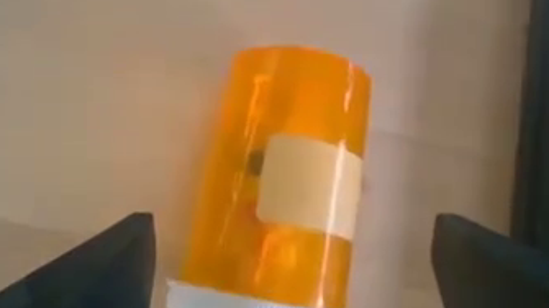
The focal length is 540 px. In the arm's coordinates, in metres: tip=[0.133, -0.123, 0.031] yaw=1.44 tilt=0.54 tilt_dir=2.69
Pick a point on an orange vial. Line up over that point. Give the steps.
Orange vial: pixel (274, 192)
Spot straight below the gripper: (270, 251)
Offset right in the image ≈ 0.001 m
Offset up in the image ≈ 0.014 m
Image right, in the arm's axes = (cos(yaw), sin(yaw)) = (cos(1.44), sin(1.44)) = (0.130, 0.991)
Image up, in the arm's axes = (-sin(yaw), cos(yaw)) = (-0.991, 0.130)
Move = offset right × image right + offset up × image up = 0.001 × (0.130, 0.991) + 0.014 × (-0.991, 0.130) = (-0.014, 0.003) m
Goal = tip + move = (0.133, -0.123) + (-0.014, 0.003) = (0.119, -0.120) m
Distance to move = √((-0.014)² + 0.003²) = 0.014 m
Lined up before moving (within 0.02 m)? 0.014 < 0.02, so yes
